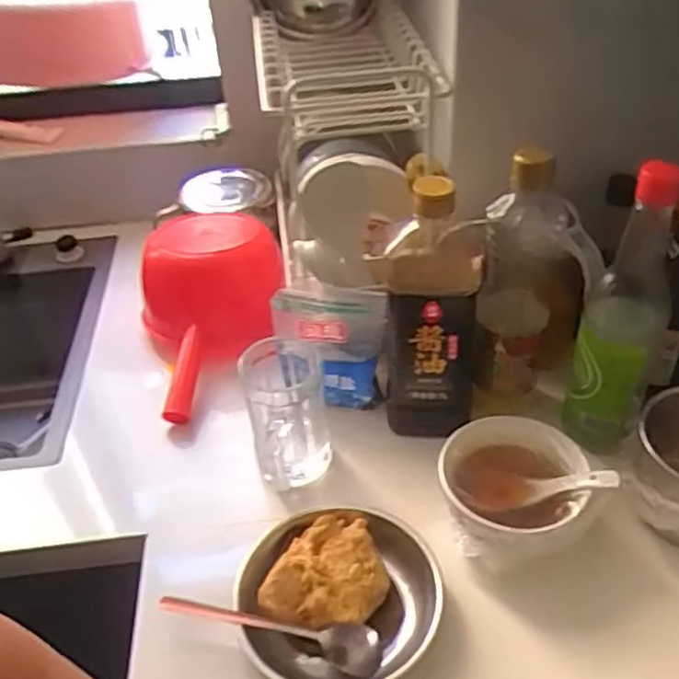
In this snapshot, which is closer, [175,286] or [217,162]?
[175,286]

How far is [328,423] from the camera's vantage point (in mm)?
757

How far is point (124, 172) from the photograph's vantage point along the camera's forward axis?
115.2 centimetres

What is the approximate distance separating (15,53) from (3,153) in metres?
0.144

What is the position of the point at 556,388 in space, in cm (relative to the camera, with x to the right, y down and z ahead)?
(23.8, 5.4, 78.3)

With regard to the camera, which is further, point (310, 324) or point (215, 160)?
point (215, 160)

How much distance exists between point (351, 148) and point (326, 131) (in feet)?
0.175

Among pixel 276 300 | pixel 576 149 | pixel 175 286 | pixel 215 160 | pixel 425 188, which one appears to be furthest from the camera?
pixel 576 149

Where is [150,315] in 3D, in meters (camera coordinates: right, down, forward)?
(-0.227, -0.029, 0.858)

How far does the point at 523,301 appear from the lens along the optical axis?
67.8 cm

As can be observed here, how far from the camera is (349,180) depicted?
2.373 ft

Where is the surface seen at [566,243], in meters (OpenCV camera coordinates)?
(0.226, -0.096, 0.709)

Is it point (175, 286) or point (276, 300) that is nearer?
point (276, 300)

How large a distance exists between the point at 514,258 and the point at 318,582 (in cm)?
33.2

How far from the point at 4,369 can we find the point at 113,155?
37.8 cm

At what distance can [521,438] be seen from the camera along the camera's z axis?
0.652m

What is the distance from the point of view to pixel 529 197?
60.5 centimetres

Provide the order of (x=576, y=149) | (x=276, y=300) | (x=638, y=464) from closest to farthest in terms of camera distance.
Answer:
(x=638, y=464), (x=276, y=300), (x=576, y=149)

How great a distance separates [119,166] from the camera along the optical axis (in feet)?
3.766

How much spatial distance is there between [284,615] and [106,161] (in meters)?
0.849

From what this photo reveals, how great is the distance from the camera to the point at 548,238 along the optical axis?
0.637 metres

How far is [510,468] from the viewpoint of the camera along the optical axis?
651 mm

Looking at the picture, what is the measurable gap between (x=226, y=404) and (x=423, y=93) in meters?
0.400
